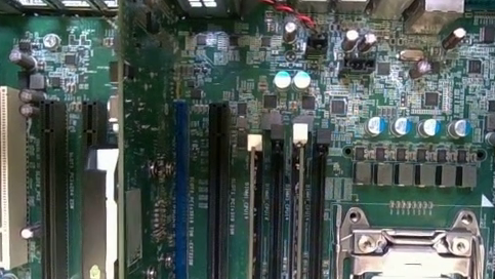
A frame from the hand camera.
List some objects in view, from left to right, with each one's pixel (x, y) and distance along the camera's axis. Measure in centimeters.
silver capacitor: [26, 62], 19.1 cm
silver capacitor: [27, 95], 18.9 cm
black ram slot: [94, 114], 19.4 cm
silver capacitor: [290, 34], 18.7 cm
silver capacitor: [351, 38], 18.5 cm
silver capacitor: [367, 42], 18.6 cm
silver capacitor: [421, 68], 18.7 cm

